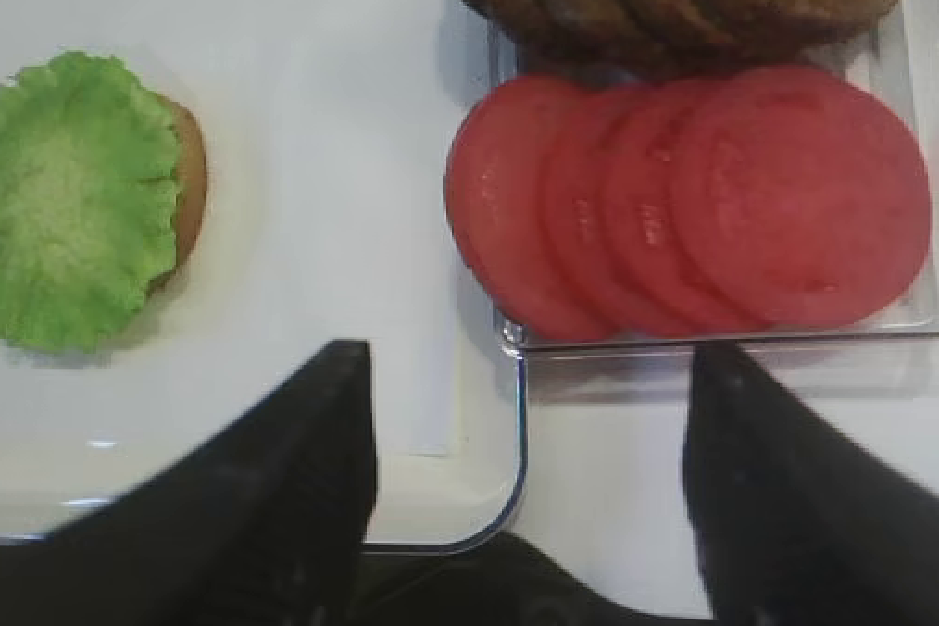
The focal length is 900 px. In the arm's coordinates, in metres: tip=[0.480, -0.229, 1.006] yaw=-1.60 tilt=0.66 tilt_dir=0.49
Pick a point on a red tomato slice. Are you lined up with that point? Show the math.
Red tomato slice: at (801, 199)
Going straight down, the gripper lands at: (726, 396)
Offset right in the picture ~ 0.026 m
Offset up in the picture ~ 0.057 m
Picture right, in the arm's axes = (cos(yaw), sin(yaw)) = (cos(-1.60), sin(-1.60)) = (-0.029, -1.000)
Picture up, in the arm's axes = (-sin(yaw), cos(yaw)) = (1.000, -0.029)
Move = offset right * picture right + offset up * picture up = 0.026 * (-0.029, -1.000) + 0.057 * (1.000, -0.029) = (0.056, -0.028) m
New position = tip + move = (0.480, -0.229) + (0.056, -0.028) = (0.536, -0.257) m
Distance to move = sqrt(0.056**2 + (-0.028)**2) = 0.063 m
Lined up (within 0.02 m)? 0.063 >= 0.02, so no
